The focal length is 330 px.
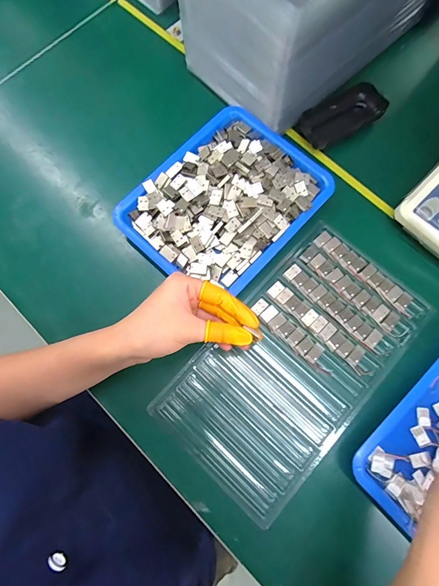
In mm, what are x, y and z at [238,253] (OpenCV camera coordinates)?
(21, -46, 379)

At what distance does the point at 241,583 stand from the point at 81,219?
3.895 ft

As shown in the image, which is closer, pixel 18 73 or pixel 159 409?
pixel 159 409

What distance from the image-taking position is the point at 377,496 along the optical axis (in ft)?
0.998

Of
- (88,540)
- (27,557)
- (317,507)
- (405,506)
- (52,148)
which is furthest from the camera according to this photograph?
(52,148)

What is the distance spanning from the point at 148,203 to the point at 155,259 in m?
0.068

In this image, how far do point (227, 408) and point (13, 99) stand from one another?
512 millimetres

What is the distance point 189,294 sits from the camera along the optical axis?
0.971 ft

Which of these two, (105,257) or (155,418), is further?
(105,257)

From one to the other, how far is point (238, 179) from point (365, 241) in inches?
6.56

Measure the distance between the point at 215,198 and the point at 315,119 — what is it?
0.176 metres

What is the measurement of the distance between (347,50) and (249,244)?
0.245m

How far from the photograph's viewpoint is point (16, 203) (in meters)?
0.412

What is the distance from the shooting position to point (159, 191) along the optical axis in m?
0.384

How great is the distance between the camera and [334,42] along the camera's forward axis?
339 mm

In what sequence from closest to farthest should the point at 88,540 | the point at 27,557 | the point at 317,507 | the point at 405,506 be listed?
the point at 27,557, the point at 88,540, the point at 405,506, the point at 317,507

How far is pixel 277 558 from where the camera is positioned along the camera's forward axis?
1.052 feet

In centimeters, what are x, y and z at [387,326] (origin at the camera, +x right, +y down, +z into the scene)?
(18.4, 3.7, 36.0)

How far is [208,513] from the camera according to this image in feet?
1.071

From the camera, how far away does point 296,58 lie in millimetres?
315

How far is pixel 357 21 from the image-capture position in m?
0.339

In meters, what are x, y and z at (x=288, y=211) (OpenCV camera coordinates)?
(0.079, -0.093, 0.376)
